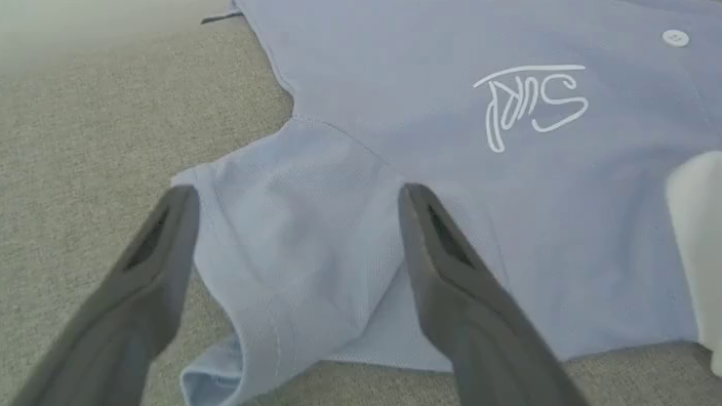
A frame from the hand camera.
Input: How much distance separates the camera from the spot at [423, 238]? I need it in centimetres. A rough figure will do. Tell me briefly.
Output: 9 cm or so.
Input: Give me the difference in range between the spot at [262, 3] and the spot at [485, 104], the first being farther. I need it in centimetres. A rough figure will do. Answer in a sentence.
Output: It's 7 cm deeper.
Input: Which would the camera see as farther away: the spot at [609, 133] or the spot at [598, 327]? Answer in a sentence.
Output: That's the spot at [609, 133].
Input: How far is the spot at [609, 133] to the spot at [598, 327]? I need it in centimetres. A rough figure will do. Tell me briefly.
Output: About 9 cm, straight-line.
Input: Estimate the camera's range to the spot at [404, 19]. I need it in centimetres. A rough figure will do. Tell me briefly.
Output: 28 cm from the camera.
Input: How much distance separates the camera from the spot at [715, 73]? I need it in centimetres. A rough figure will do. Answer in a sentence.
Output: It's about 26 cm away.
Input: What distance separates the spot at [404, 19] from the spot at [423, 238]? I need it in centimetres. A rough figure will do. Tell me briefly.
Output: Looks like 22 cm.
